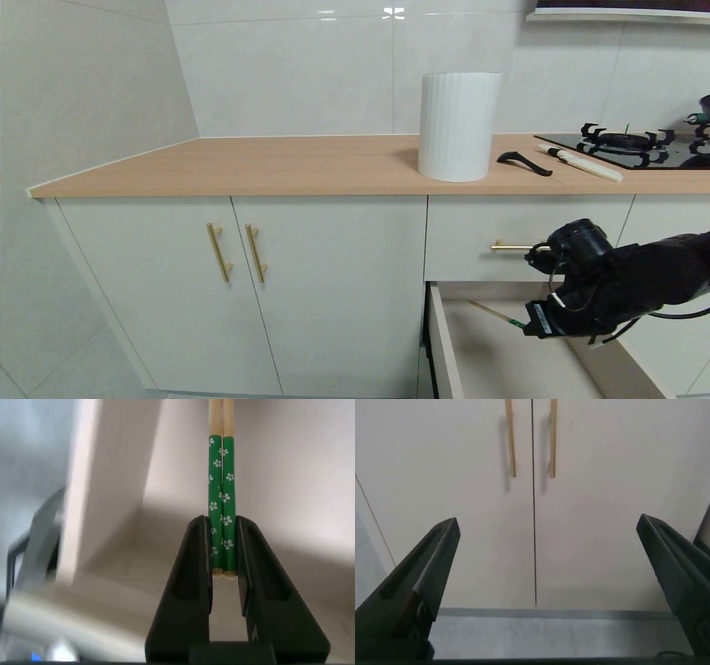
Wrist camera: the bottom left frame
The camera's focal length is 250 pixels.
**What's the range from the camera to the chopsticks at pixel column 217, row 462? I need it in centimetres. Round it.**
roughly 16 centimetres

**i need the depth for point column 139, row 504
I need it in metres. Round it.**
roughly 0.37 metres

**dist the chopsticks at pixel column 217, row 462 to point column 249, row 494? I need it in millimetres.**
roughly 184 millimetres

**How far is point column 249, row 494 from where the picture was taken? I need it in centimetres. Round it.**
roughly 33 centimetres

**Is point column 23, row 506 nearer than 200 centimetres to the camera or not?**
yes

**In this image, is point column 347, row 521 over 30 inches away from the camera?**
no

